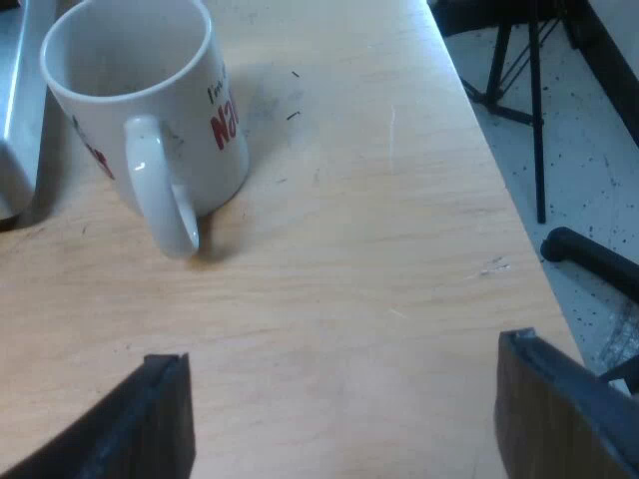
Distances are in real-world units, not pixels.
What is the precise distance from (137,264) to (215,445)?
4.41 inches

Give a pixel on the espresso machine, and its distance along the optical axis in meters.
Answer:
(15,120), 0.335 meters

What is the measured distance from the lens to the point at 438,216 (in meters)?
0.34

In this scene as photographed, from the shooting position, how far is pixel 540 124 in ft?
3.87

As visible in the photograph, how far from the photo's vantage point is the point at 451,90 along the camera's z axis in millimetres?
391

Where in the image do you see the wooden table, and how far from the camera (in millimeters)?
(339, 299), 315 millimeters

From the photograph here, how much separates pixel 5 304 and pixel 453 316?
235 millimetres

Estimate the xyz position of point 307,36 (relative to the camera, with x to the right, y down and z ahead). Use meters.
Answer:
(-0.015, -0.150, 0.429)

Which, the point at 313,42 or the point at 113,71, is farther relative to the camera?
the point at 313,42

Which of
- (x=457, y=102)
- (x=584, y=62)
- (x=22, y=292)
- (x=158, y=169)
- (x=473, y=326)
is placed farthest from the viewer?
(x=584, y=62)

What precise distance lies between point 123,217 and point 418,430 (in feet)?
0.67

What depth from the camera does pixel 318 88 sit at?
400 mm

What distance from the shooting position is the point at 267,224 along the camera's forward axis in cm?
34.5

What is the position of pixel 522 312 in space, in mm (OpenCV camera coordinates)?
(96, 31, 304)

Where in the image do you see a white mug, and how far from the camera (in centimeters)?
(140, 110), 27.5 centimeters

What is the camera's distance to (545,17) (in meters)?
1.43

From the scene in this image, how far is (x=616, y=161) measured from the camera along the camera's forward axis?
129.9cm

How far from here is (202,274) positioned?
329 millimetres

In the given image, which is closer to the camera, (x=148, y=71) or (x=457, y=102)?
(x=148, y=71)

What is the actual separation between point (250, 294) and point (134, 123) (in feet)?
0.34
